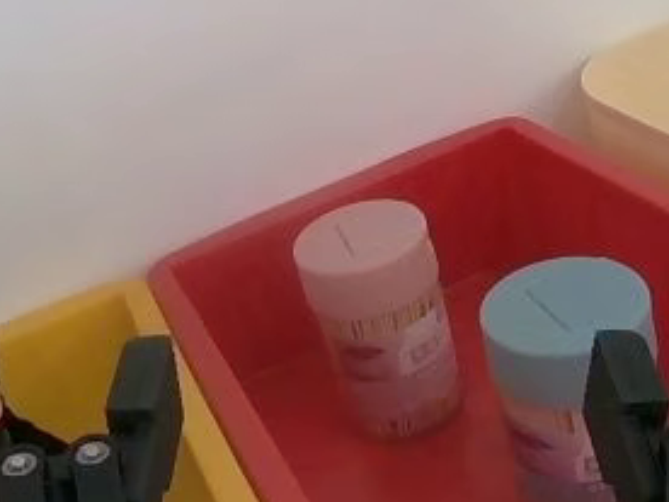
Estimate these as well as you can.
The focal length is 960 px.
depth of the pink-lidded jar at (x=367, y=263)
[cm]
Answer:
34.1 centimeters
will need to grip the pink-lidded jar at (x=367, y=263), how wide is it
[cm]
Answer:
4.6 centimeters
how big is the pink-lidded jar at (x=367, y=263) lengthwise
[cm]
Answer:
9.3 centimeters
